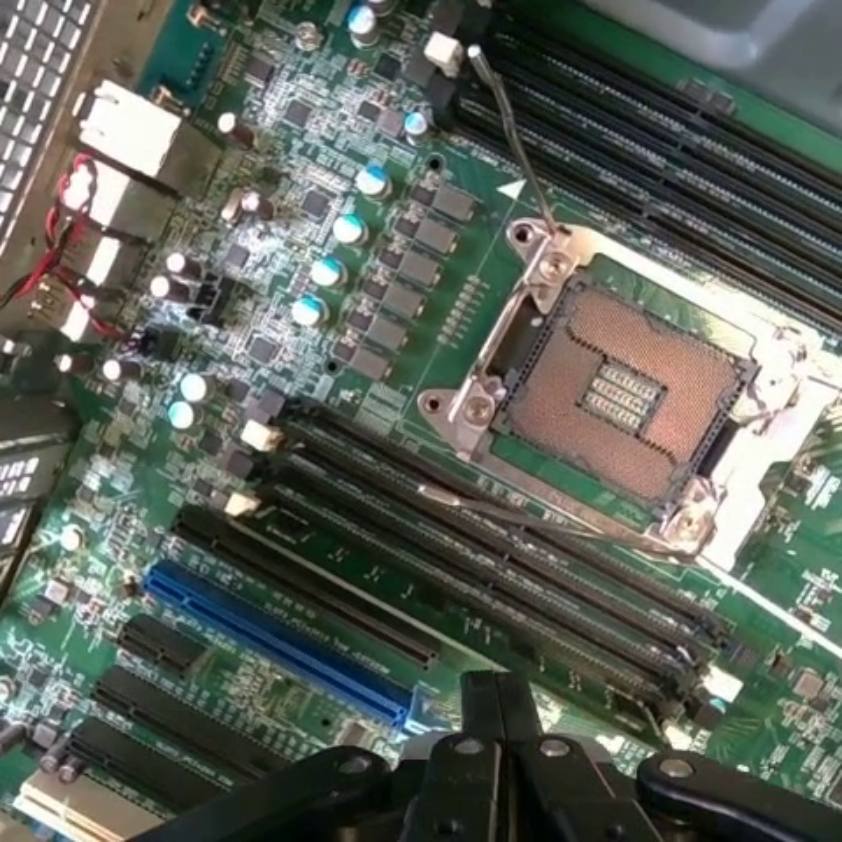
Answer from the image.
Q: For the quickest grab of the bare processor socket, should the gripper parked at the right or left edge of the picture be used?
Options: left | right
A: right
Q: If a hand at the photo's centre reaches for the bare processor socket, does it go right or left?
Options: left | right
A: right
